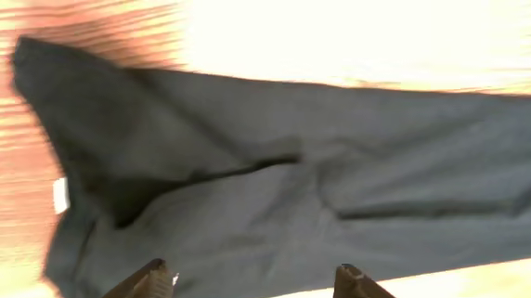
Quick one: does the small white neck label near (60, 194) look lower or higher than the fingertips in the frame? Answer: higher
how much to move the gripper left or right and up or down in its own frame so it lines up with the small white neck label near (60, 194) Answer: left: 15.1 cm, then down: 5.0 cm
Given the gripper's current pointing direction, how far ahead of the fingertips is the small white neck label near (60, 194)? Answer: 13.1 cm
